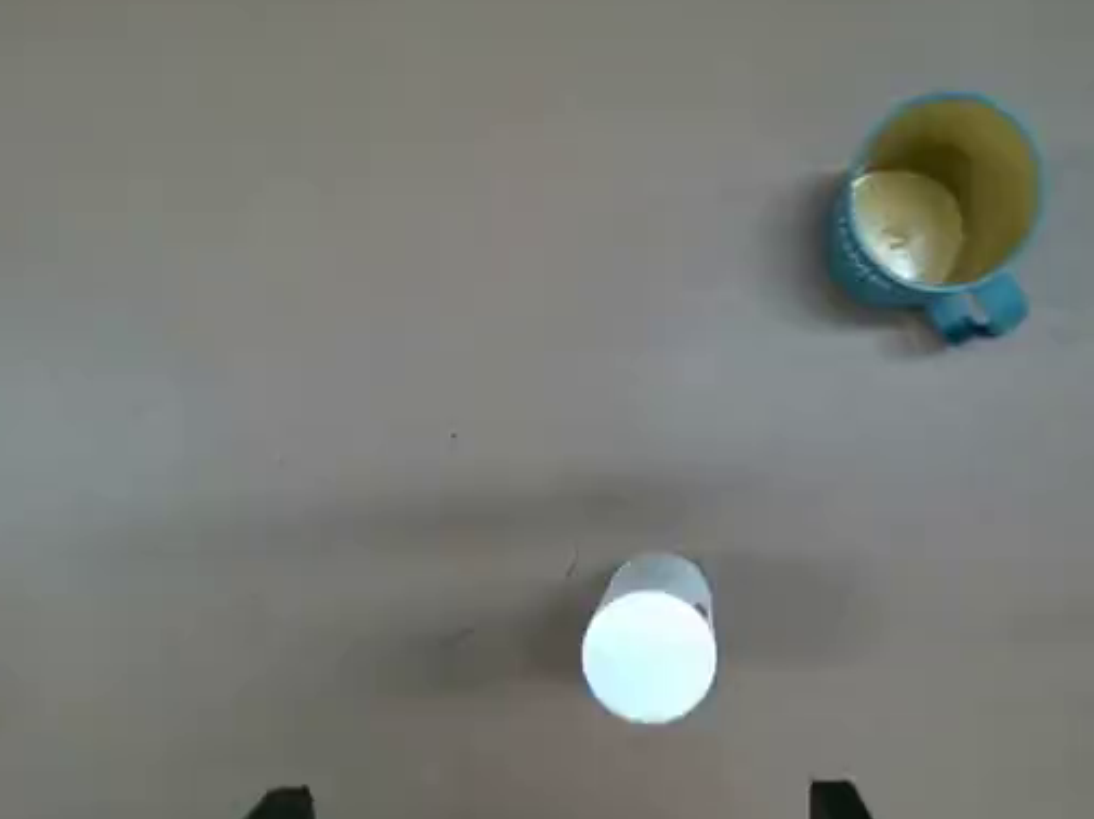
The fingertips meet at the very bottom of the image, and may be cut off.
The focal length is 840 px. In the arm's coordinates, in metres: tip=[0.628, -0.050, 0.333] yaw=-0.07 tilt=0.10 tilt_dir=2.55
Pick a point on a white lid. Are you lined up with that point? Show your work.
White lid: at (648, 646)
Going straight down, the gripper lands at: (637, 592)
Gap right in the picture ≈ 0.005 m
Gap up in the picture ≈ -0.023 m
Picture right, in the arm's axes = (cos(yaw), sin(yaw)) = (cos(-0.07), sin(-0.07)) = (0.998, -0.070)
Picture up, in the arm's axes = (-sin(yaw), cos(yaw)) = (0.070, 0.998)
Move = gap right × picture right + gap up × picture up = 0.005 × (0.998, -0.070) + (-0.023) × (0.070, 0.998) = (0.003, -0.023) m
Goal = tip + move = (0.628, -0.050) + (0.003, -0.023) = (0.631, -0.073) m
Distance to move = √(0.003² + (-0.023)²) = 0.023 m
Lined up (within 0.02 m)? 0.023 ≥ 0.02, so no
